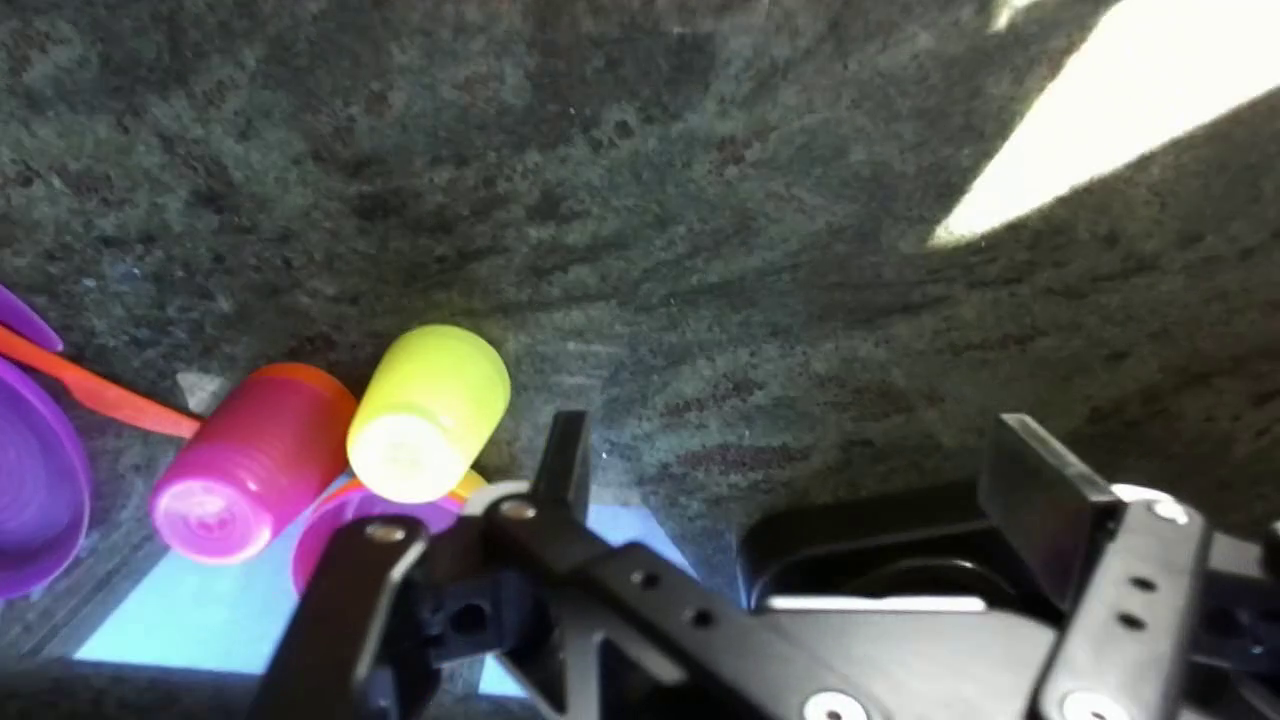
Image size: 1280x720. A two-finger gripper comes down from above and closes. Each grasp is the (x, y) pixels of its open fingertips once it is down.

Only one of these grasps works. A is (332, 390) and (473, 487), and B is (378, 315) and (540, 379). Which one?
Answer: A

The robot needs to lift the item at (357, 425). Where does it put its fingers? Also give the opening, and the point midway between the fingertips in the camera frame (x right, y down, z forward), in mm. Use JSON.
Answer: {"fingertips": [[347, 378], [499, 450]], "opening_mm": 85, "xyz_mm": [-114, 27, 382]}

